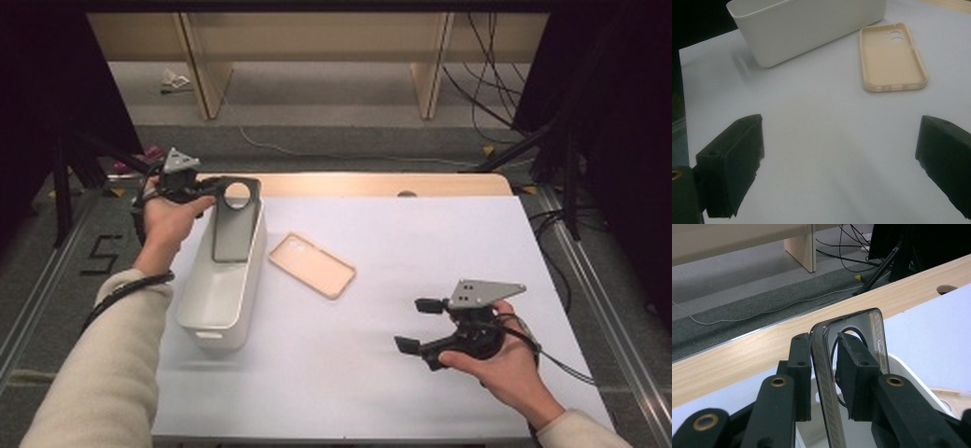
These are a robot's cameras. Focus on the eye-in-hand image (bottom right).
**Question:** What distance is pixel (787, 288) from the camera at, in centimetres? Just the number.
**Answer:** 160.3

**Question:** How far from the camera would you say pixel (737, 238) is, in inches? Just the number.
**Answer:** 51.3

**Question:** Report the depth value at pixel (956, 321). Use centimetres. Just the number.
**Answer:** 34.2

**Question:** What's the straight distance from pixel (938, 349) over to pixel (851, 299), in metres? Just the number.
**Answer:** 0.186

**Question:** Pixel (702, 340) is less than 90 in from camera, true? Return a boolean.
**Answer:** True

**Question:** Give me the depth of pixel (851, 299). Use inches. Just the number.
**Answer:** 16.5

